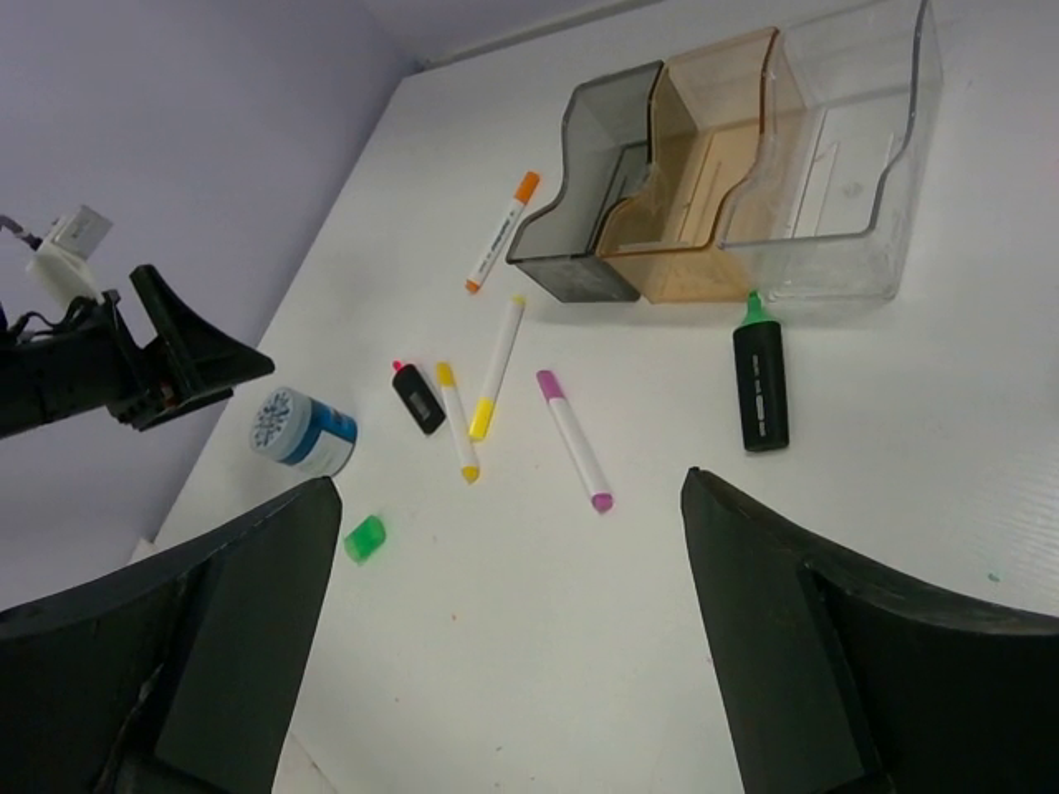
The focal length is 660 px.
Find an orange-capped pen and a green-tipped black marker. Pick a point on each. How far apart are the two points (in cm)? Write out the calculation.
Orange-capped pen: pixel (531, 181), depth ~ 58.6 cm
Green-tipped black marker: pixel (758, 338), depth ~ 36.7 cm
Difference in the image plane ~ 20.6 cm
Depth difference = 58.6 - 36.7 = 21.9 cm
Total distance = sqrt(difference in the image plane**2 + depth difference**2) = sqrt(20.6**2 + 21.9**2) = 30.1 cm
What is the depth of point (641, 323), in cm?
44.5
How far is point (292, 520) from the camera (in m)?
0.120
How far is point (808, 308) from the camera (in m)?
0.372
